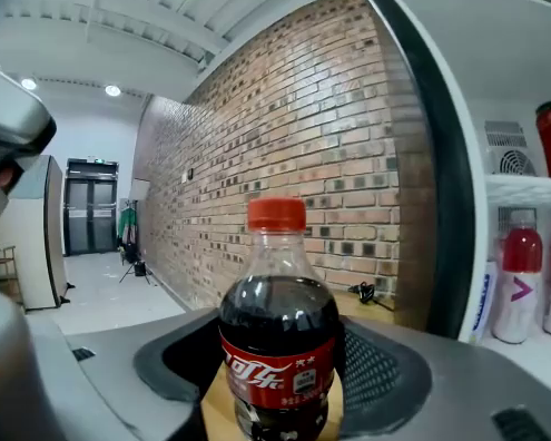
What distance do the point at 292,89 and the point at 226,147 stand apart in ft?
1.839

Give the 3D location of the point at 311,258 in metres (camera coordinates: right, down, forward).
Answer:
(0.149, 0.161, 0.683)

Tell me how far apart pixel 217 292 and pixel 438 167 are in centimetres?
132.2

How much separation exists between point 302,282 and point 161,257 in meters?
2.627

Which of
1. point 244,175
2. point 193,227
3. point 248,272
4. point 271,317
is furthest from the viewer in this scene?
point 193,227

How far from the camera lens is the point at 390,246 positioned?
491mm

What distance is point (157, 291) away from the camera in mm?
2085

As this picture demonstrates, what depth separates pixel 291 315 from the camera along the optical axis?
0.074m

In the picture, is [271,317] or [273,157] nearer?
[271,317]

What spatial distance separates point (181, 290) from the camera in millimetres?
1635

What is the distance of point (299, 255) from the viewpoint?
9.3 centimetres

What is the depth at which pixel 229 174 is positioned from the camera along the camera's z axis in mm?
1055

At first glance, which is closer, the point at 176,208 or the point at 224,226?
the point at 224,226

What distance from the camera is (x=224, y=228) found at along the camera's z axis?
1.085 m

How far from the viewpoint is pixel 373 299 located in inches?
15.81

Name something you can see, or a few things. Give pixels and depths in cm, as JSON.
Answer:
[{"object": "cola bottle", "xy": [278, 351], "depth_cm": 6.7}]

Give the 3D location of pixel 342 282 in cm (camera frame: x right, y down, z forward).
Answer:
(25.6, 23.8, 59.2)

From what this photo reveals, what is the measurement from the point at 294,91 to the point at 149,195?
297.4cm
